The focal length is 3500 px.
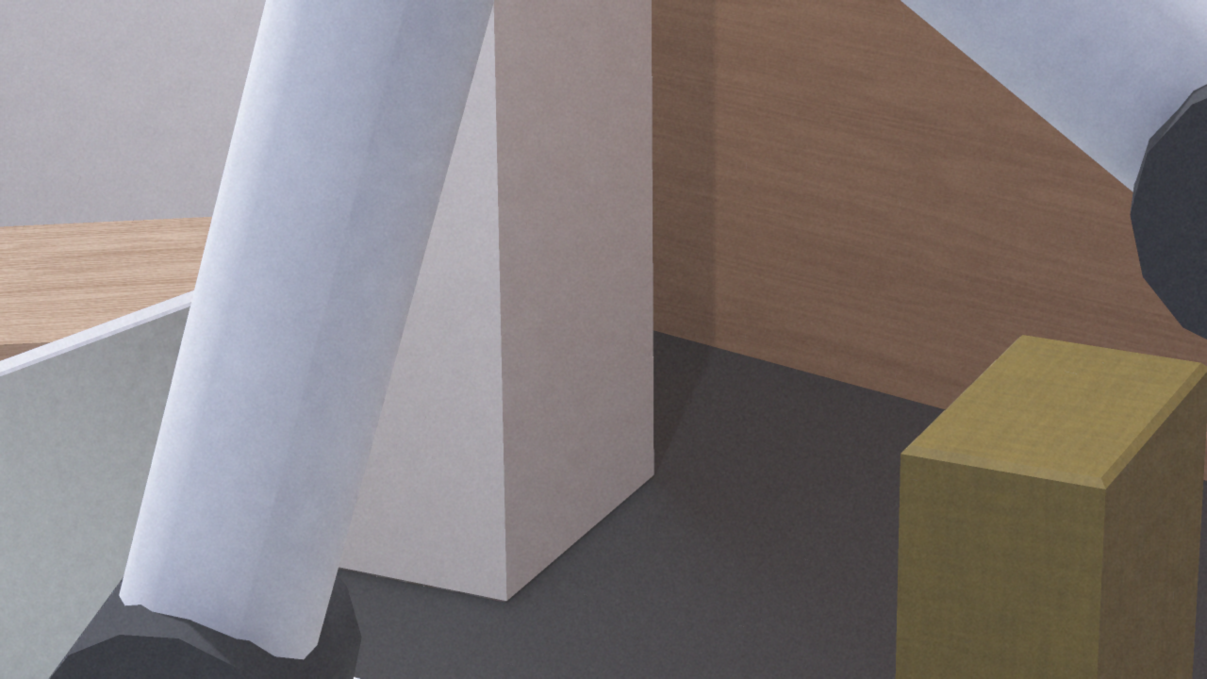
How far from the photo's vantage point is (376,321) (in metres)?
1.042

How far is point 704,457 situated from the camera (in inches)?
143.66

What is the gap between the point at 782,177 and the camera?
3812 millimetres

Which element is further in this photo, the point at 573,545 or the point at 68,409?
the point at 573,545

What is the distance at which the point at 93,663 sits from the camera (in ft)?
3.512

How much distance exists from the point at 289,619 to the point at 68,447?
0.186 meters

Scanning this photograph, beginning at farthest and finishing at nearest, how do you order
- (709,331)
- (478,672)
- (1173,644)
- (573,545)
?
(709,331) → (573,545) → (478,672) → (1173,644)

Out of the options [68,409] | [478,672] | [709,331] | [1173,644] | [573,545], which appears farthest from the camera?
[709,331]

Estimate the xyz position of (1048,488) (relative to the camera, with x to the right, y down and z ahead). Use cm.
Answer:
(22.7, 7.6, 179.2)

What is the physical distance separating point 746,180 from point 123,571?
2595mm

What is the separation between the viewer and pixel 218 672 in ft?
3.490

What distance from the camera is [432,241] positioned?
3223mm

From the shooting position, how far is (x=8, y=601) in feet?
4.077

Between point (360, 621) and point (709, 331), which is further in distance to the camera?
point (709, 331)

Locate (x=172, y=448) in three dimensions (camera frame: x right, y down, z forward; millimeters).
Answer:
(-131, 33, 1066)

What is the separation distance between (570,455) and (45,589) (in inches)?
84.90

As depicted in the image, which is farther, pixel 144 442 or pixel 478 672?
pixel 478 672

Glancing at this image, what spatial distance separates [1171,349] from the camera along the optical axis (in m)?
3.561

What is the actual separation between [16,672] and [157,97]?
208.5cm

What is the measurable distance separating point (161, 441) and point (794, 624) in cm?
223.6

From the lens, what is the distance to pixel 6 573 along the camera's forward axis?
4.054 feet

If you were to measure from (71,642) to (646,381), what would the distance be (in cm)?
228.1

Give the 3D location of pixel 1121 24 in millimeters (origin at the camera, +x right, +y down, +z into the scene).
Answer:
(143, -87, 967)
